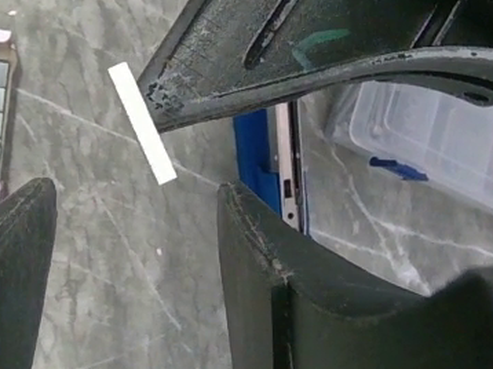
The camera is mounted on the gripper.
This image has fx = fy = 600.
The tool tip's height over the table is 0.179 metres.
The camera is 0.321 metres above the table.
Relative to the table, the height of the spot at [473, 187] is 0.040 metres.
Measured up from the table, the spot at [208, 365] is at 0.000 metres.
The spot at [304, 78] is 0.182 metres above the table.
